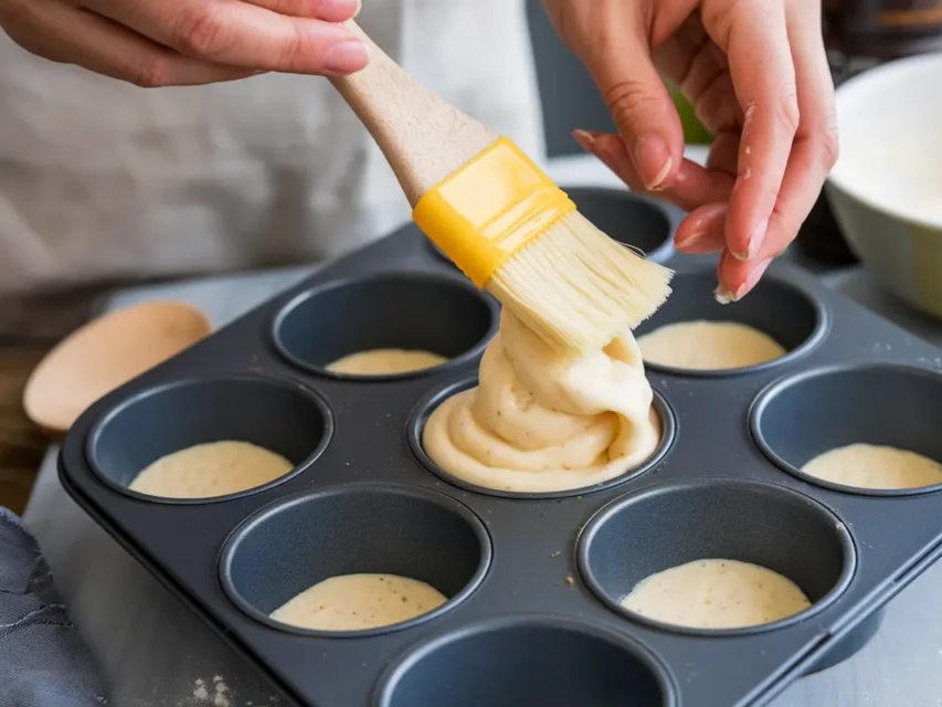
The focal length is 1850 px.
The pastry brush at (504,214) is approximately 0.03m in width.
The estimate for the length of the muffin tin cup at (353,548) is 0.07m.
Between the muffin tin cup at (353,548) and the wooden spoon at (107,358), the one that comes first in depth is the muffin tin cup.
